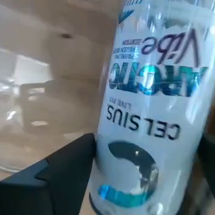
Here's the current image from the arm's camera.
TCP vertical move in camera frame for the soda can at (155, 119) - Up
